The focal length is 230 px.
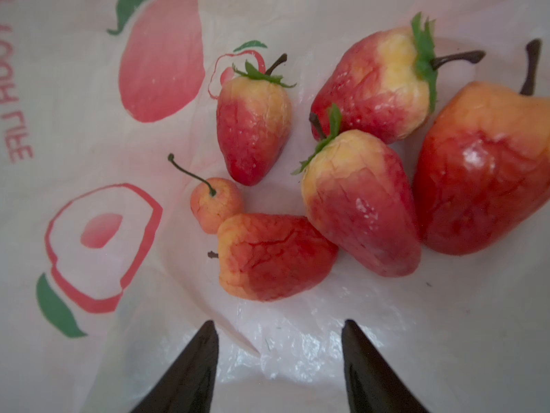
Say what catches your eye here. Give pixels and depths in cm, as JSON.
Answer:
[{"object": "strawberry", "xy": [253, 133], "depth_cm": 15.2}]

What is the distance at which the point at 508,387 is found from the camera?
0.354 feet

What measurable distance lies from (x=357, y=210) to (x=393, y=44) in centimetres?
8.3

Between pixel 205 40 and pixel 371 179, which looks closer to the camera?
pixel 371 179

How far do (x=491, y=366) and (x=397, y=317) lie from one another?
4.3 centimetres

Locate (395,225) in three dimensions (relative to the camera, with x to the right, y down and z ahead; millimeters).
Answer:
(55, 8, 104)

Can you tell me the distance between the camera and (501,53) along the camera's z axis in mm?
127

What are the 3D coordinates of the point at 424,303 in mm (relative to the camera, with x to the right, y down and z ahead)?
(83, 50, 127)

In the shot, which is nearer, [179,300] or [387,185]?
[387,185]

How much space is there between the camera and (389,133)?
5.04 inches

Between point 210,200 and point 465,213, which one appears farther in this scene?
point 210,200

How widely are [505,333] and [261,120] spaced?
0.552 ft

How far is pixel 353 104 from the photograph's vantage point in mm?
129

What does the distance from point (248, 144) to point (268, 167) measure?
0.073 feet

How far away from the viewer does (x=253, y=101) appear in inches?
5.92

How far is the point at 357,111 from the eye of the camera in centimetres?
12.8

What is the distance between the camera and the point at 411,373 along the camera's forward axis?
126mm

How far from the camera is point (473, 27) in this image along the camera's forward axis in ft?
0.44
